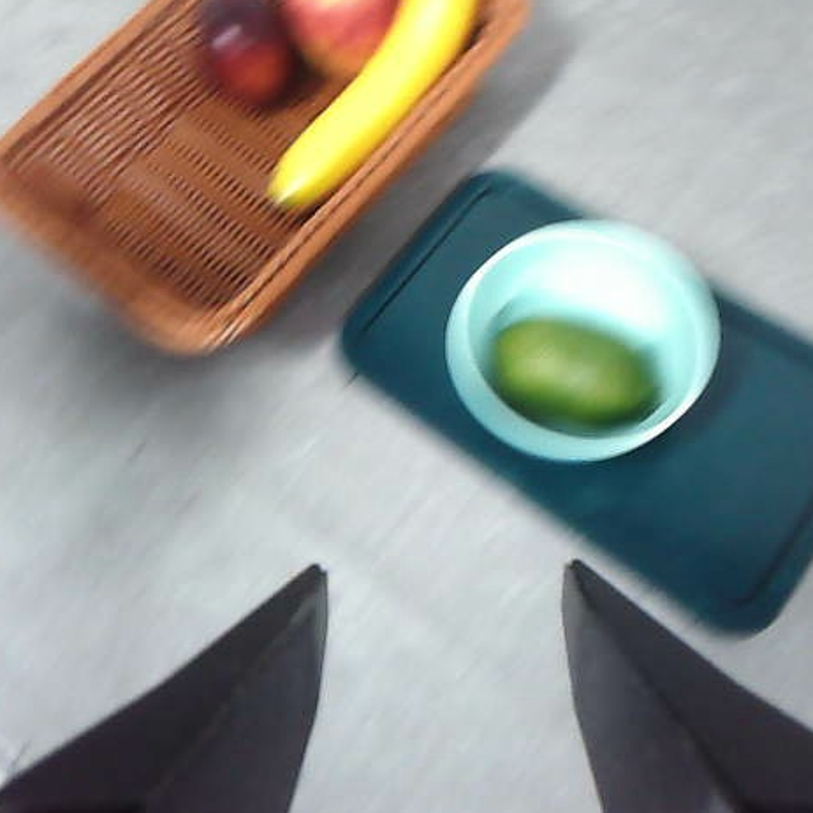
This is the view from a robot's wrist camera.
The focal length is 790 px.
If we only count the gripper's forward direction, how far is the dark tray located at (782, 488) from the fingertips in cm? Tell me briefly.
Estimated 24.9 cm.

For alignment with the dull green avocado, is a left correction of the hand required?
No.

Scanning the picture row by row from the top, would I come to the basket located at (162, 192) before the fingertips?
Yes.

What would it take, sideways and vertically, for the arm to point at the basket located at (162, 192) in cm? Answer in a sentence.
That's 17.0 cm left and 1.4 cm up.

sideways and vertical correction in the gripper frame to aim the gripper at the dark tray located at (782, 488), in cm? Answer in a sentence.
Shift 16.9 cm right and 11.3 cm down.

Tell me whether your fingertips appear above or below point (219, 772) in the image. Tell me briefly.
In the image, the fingertips are above point (219, 772).

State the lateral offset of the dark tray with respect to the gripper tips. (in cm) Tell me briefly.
Best guess: 16.9 cm right.

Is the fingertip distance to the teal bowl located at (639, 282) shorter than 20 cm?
No.

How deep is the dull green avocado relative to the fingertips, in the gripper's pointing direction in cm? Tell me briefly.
24.7 cm ahead.

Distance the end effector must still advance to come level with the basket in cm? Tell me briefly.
Still 39.3 cm.

